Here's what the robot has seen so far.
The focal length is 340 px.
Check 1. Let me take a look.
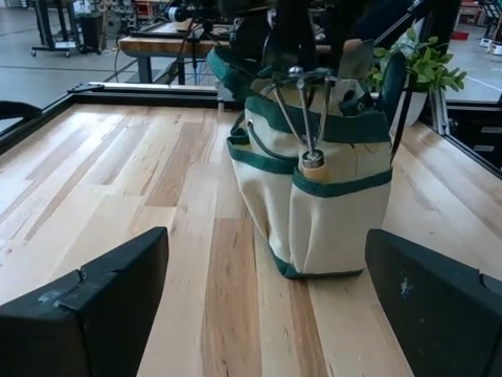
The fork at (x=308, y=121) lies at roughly 23.2 cm from the camera.
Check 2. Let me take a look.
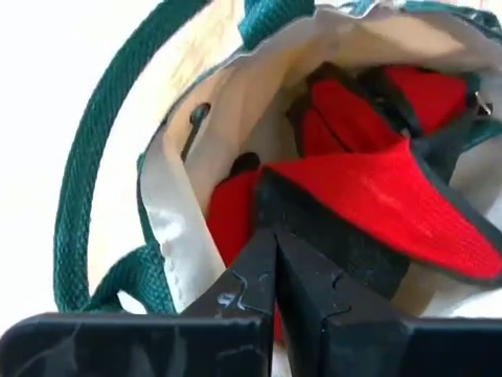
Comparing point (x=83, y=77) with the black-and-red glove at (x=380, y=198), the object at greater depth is point (x=83, y=77).
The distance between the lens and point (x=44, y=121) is 24.5 cm.
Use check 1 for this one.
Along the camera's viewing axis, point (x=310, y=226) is 27.2 cm out.
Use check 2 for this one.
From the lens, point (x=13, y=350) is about 3.5 cm away.
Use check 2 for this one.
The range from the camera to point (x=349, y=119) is 15.3 cm.
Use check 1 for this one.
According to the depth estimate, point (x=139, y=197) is 43.0 cm from the camera.
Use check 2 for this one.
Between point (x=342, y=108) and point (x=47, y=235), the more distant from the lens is point (x=47, y=235).
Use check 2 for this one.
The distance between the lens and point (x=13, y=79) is 24.6 cm.
